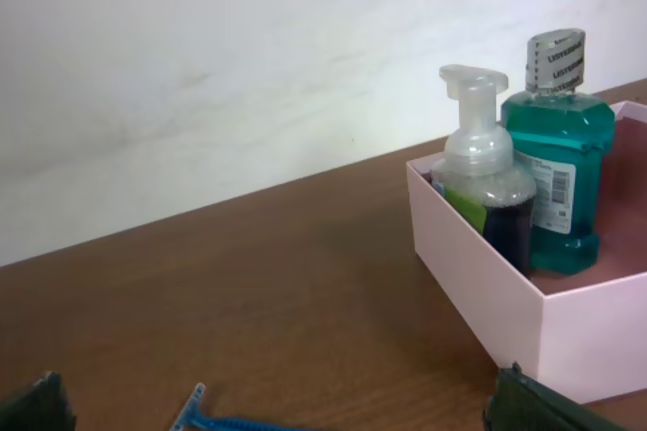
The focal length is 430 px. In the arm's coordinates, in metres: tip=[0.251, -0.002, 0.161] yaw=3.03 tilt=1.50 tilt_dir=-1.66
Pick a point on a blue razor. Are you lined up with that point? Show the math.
Blue razor: at (254, 430)
Where the gripper would land, going straight down: below the image
Error right in the image ~ -0.062 m
Error up in the image ~ 0.118 m
Image right, in the arm's axes = (cos(yaw), sin(yaw)) = (cos(3.03), sin(3.03)) = (-0.994, 0.111)
Image up, in the arm's axes = (-sin(yaw), cos(yaw)) = (-0.111, -0.994)
Move = error right * image right + error up * image up = -0.062 * (-0.994, 0.111) + 0.118 * (-0.111, -0.994) = (0.049, -0.124) m
Goal = tip + move = (0.251, -0.002) + (0.049, -0.124) = (0.300, -0.126) m
Length of the move = sqrt(0.049**2 + (-0.124)**2) = 0.133 m
Lined up (within 0.02 m)? 0.133 >= 0.02, so no
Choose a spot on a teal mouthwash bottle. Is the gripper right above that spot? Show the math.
Teal mouthwash bottle: at (555, 159)
Where the gripper would land, going straight down: below the image
Error right in the image ~ 0.167 m
Error up in the image ~ 0.206 m
Image right, in the arm's axes = (cos(yaw), sin(yaw)) = (cos(3.03), sin(3.03)) = (-0.994, 0.111)
Image up, in the arm's axes = (-sin(yaw), cos(yaw)) = (-0.111, -0.994)
Move = error right * image right + error up * image up = 0.167 * (-0.994, 0.111) + 0.206 * (-0.111, -0.994) = (-0.189, -0.186) m
Goal = tip + move = (0.251, -0.002) + (-0.189, -0.186) = (0.062, -0.188) m
Length of the move = sqrt((-0.189)**2 + (-0.186)**2) = 0.265 m
Lined up (within 0.02 m)? 0.265 >= 0.02, so no
